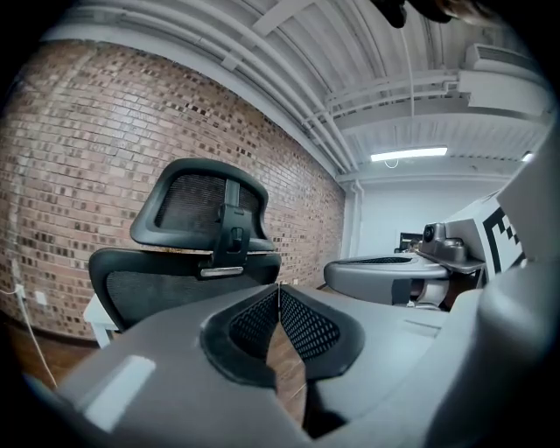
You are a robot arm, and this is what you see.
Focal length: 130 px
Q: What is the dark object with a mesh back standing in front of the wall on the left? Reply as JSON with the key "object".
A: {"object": "office chair"}
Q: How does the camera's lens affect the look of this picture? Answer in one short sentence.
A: The wide fisheye lens bends straight lines and leaves the corners dark.
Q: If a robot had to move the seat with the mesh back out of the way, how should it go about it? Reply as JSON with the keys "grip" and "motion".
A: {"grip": "hold the frame of the backrest firmly, not the mesh", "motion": "push or pull it slowly along the floor without tipping it"}
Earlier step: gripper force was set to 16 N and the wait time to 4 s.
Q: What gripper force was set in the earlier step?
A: 16 N
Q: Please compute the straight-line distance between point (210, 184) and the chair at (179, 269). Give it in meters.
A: approx. 0.18 m
